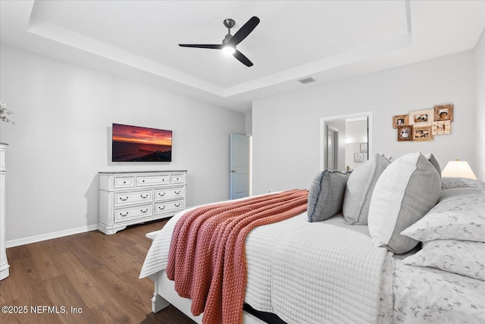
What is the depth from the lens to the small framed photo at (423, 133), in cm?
331.2
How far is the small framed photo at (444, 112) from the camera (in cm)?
315.0
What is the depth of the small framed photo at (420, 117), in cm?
331.6
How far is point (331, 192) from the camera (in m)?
1.511
